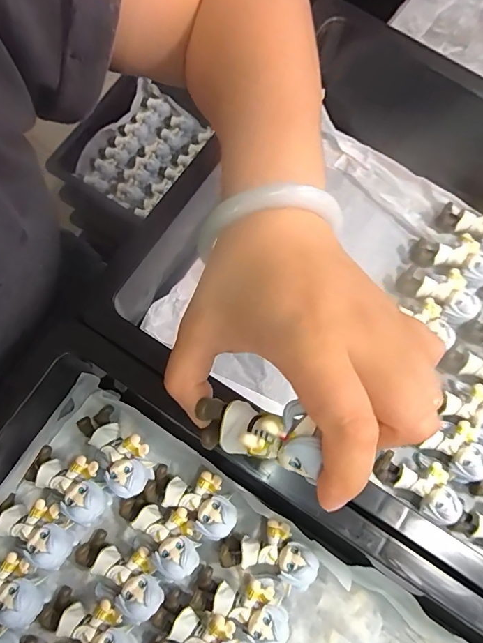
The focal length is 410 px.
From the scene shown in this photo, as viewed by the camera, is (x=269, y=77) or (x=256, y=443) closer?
(x=256, y=443)

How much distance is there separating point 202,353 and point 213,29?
0.200 meters

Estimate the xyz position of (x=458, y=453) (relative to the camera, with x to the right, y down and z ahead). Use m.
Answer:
(0.157, 0.100, 0.310)

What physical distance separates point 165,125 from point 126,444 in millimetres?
793

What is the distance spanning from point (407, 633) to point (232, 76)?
375mm

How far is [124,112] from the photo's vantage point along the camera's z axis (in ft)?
2.860

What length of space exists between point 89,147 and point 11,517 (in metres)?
0.780

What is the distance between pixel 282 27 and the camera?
25.8cm

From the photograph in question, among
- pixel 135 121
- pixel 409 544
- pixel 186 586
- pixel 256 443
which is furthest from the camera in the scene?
pixel 135 121

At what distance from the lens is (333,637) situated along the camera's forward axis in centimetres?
25.4

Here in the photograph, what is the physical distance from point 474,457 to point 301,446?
222 mm

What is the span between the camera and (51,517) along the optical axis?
240 millimetres

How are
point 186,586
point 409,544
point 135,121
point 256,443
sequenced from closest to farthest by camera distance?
point 256,443 < point 409,544 < point 186,586 < point 135,121

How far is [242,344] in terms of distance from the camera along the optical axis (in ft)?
0.536

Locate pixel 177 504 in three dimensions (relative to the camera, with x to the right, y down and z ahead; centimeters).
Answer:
(-4.3, 12.4, 25.4)

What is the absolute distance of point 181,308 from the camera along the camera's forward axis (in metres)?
0.336

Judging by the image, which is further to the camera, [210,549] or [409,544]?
[210,549]

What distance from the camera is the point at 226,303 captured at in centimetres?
16.4

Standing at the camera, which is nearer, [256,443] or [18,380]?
[256,443]

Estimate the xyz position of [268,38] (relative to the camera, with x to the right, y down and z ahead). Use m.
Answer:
(0.012, -0.155, 0.261)

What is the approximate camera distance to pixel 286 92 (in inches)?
10.78

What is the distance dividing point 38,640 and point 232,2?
1.322 ft

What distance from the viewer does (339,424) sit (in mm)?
131
